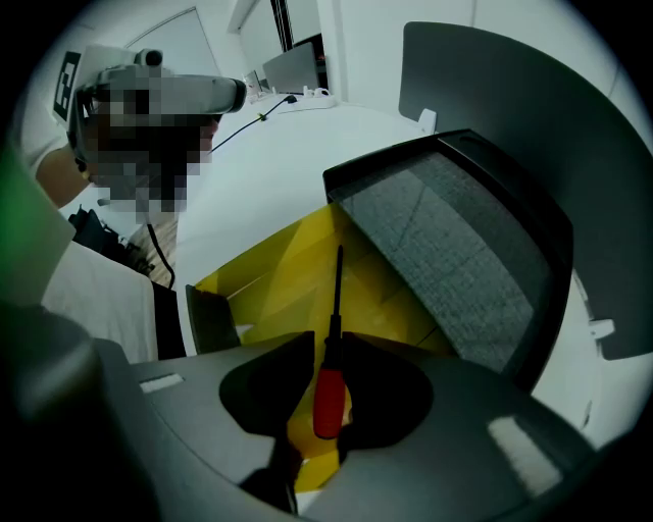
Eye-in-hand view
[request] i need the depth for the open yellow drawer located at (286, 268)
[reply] 16 cm.
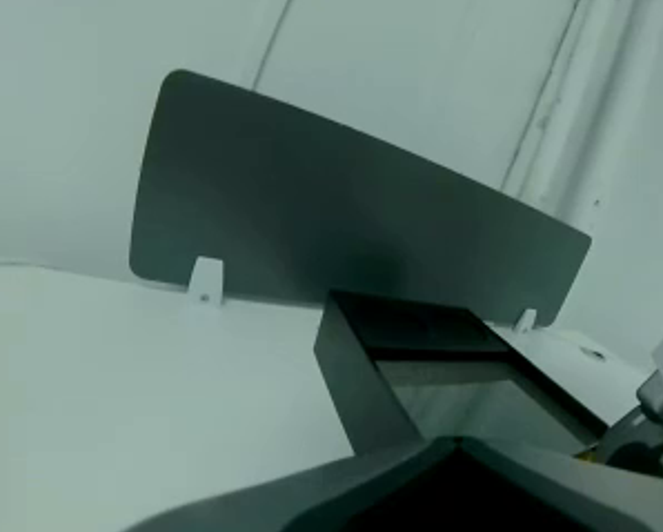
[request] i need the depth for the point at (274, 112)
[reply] 38 cm.
